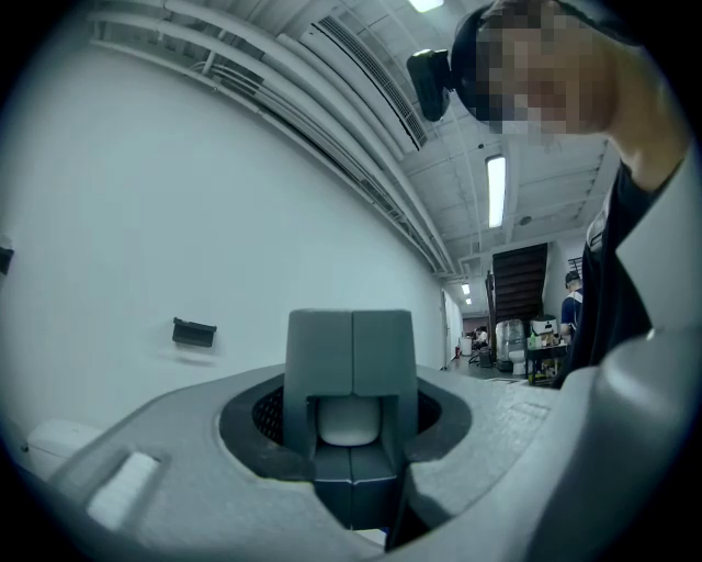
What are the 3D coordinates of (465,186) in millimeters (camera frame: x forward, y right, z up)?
(1634, 1475, 1143)

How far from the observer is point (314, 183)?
3.995 feet

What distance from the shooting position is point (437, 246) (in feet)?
8.41

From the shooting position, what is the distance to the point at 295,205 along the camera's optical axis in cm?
104.9

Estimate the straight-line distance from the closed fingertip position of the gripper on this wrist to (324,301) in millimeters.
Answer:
1003

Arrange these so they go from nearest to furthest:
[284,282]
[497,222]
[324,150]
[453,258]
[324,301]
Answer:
[284,282] < [324,301] < [324,150] < [497,222] < [453,258]

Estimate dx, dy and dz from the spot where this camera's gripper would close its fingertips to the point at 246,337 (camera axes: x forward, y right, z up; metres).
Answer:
(0.588, -0.486, -0.231)

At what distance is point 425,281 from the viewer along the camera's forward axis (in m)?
2.94

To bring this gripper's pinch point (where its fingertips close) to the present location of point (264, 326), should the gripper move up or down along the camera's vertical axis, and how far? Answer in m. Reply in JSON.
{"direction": "down", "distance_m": 0.193}

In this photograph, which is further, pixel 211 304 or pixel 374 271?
pixel 374 271

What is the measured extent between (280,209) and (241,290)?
55.4 cm

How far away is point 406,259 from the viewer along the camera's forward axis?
236.9 centimetres

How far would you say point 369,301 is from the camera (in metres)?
1.48

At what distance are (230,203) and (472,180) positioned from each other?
6.905 feet

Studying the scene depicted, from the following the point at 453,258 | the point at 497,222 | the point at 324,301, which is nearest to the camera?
the point at 324,301

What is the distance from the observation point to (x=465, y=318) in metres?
4.62

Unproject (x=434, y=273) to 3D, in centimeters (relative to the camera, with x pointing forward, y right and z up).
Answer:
(340.5, 195.5, 9.8)

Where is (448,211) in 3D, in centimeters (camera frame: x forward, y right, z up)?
(210.8, 148.8, 98.2)

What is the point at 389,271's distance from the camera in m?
1.88

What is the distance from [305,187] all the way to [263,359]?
1.18 meters

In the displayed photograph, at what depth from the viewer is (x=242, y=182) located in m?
0.79

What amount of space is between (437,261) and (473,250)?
0.77 meters

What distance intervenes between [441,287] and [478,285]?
3.500ft

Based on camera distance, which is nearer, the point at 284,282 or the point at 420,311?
the point at 284,282

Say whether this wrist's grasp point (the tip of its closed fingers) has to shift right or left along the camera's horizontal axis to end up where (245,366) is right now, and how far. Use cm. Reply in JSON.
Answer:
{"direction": "left", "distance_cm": 48.8}

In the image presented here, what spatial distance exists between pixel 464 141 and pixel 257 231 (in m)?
1.99
